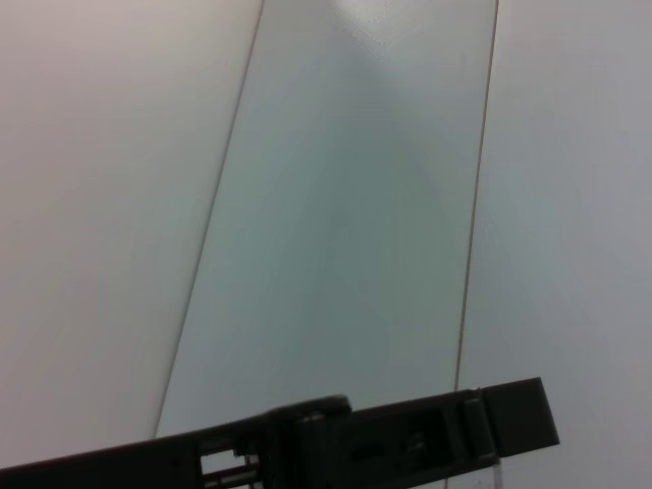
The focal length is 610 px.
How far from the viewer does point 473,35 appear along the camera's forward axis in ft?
2.22

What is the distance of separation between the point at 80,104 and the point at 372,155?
14.83 inches

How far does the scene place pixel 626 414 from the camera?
1.436 ft

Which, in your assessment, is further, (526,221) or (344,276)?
(344,276)

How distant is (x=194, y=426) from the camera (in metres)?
0.72

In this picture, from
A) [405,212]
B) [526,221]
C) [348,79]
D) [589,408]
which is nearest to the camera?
[589,408]

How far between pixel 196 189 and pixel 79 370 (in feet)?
0.94

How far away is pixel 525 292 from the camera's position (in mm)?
523

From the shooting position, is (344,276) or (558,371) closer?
(558,371)

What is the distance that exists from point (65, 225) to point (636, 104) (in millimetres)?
623

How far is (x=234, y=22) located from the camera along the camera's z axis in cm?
97.1

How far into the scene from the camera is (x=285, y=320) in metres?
0.69

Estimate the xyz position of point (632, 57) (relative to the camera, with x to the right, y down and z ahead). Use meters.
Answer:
(0.263, -0.166, 0.549)

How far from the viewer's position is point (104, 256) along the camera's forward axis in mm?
769

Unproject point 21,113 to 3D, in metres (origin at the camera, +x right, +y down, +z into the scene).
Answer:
(-0.365, -0.156, 0.731)

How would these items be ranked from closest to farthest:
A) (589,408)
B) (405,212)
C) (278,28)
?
(589,408)
(405,212)
(278,28)

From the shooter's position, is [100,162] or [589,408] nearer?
[589,408]

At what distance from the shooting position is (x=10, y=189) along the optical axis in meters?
0.71

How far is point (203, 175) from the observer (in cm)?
88.2

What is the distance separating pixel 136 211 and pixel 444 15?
454 millimetres

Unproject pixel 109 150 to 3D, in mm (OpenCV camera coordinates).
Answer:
(-287, -123, 797)

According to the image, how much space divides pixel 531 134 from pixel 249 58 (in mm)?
532

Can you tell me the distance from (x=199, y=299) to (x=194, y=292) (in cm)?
2.0
